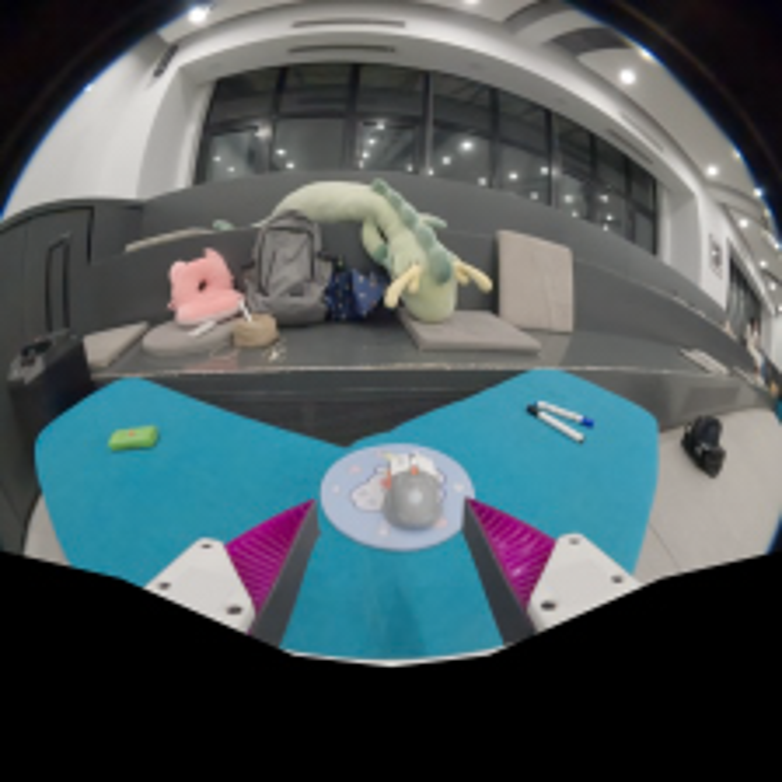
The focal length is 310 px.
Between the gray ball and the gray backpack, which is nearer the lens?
the gray ball
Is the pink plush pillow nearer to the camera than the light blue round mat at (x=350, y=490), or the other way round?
the light blue round mat
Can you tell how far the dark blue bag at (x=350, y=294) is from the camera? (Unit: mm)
1106 millimeters
